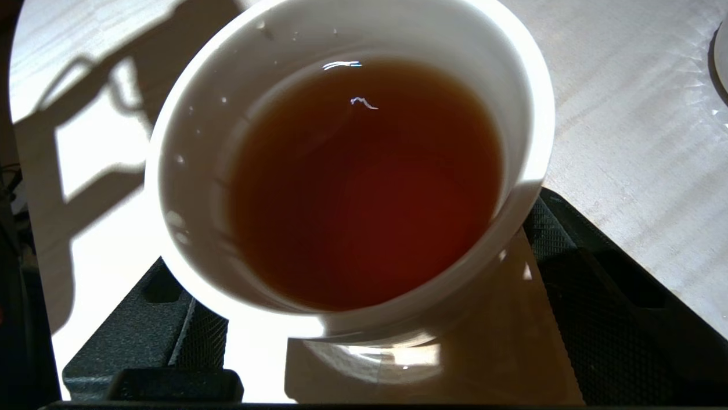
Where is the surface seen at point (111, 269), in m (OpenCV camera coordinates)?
(-0.124, 0.031, 0.180)

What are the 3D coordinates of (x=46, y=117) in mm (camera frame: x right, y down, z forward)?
(-202, -56, 233)

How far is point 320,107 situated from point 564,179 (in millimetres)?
111

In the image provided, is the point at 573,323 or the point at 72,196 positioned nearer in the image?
the point at 573,323

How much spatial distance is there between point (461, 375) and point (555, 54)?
5.77 inches

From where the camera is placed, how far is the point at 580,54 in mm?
170

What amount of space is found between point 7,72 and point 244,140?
29.5cm

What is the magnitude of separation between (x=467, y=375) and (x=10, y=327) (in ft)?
0.936

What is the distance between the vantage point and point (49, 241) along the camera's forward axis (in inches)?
7.62

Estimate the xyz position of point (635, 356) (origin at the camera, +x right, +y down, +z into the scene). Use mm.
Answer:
(47, 26, 63)

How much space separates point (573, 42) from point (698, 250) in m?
0.103

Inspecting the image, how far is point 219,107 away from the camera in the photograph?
7.6cm

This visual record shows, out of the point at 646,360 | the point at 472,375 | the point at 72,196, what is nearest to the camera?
the point at 646,360

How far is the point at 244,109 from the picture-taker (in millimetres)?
81

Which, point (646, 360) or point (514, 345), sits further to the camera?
point (514, 345)

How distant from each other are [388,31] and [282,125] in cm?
3.2

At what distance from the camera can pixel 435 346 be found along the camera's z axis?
5.47 inches

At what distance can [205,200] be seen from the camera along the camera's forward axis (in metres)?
0.076

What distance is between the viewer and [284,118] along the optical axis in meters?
0.089

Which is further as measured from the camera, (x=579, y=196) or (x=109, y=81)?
(x=109, y=81)

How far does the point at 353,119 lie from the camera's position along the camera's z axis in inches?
3.69

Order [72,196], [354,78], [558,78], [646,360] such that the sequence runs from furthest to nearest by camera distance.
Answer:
[72,196], [558,78], [354,78], [646,360]

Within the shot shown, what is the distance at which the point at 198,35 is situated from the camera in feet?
0.756
